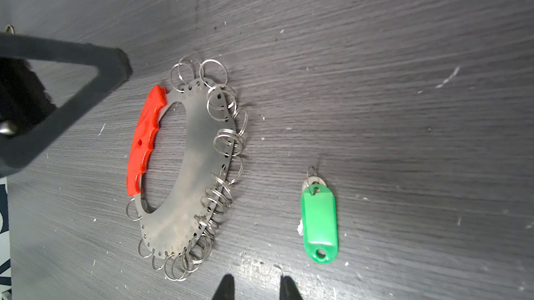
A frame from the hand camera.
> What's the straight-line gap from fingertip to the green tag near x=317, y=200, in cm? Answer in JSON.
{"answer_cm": 6.9}
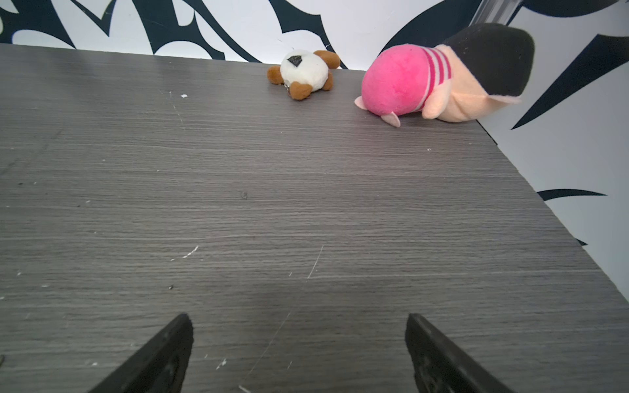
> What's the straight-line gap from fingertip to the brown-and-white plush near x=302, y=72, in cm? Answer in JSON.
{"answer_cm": 28.5}
